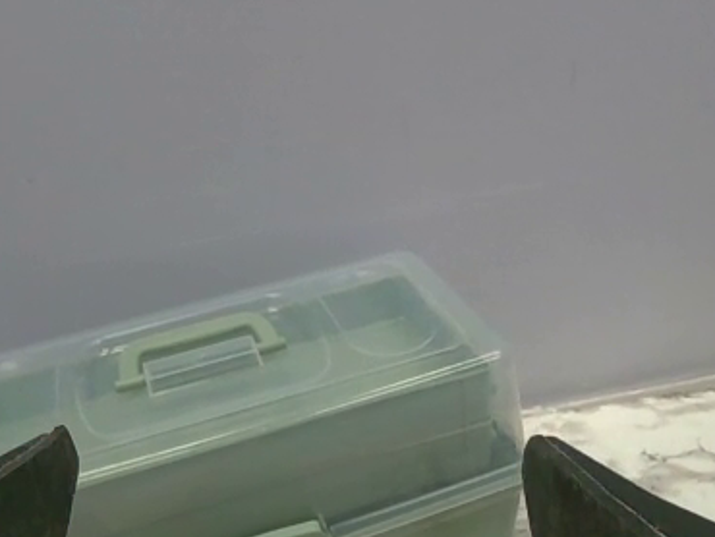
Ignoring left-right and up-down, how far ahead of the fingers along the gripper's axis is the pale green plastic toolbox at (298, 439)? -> Roughly 191 millimeters.
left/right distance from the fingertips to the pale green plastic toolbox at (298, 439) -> 15 millimeters to the left.
